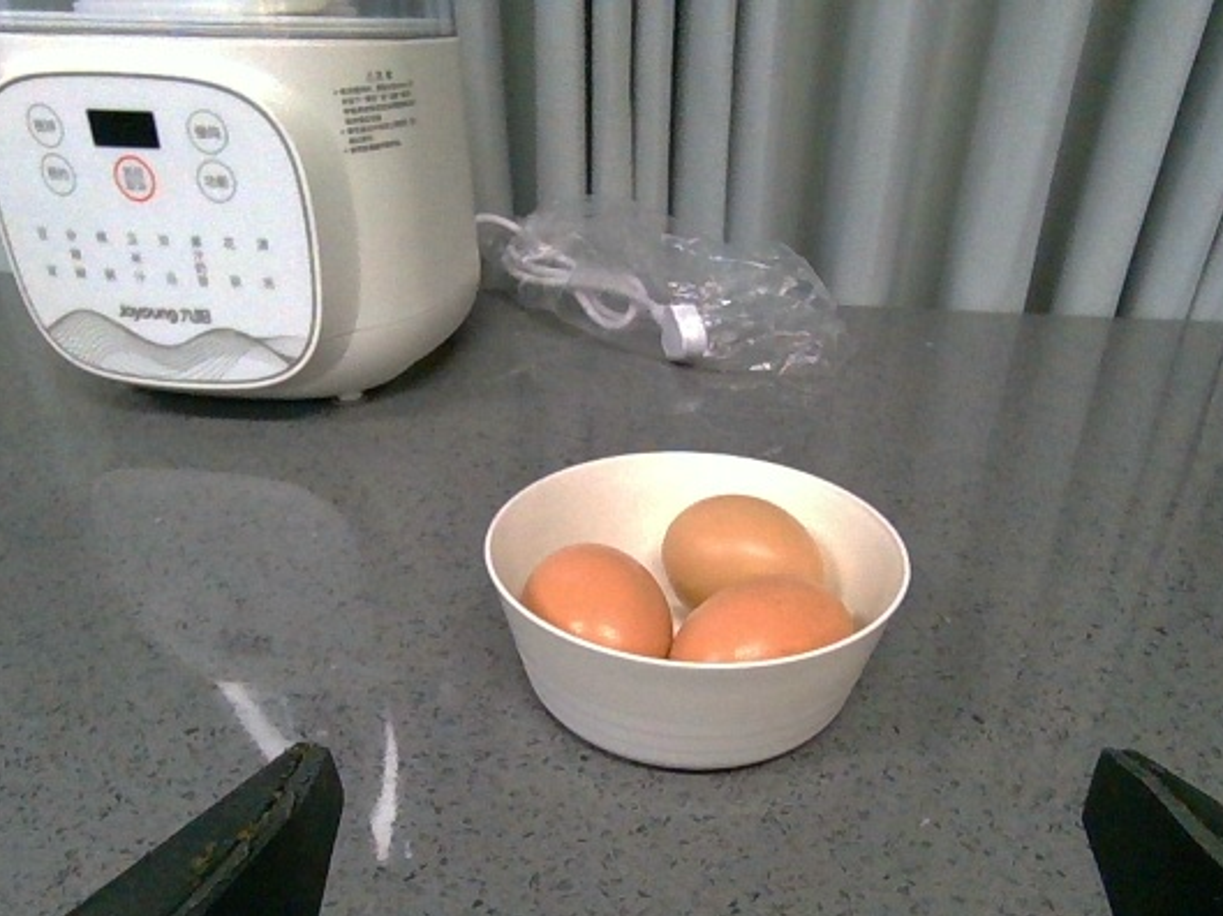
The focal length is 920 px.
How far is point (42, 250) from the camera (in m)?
0.406
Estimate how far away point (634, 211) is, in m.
0.612
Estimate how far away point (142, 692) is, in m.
0.274
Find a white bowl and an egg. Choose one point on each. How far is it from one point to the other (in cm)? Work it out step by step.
White bowl: at (653, 711), depth ≈ 22.8 cm
Egg: at (590, 591), depth ≈ 25.0 cm
Gap in the image plane ≈ 3.3 cm
Depth gap = 25.0 − 22.8 = 2.2 cm
Straight-line distance = √(gap in the image plane² + depth gap²) = √(3.3² + 2.2²) = 4.0 cm
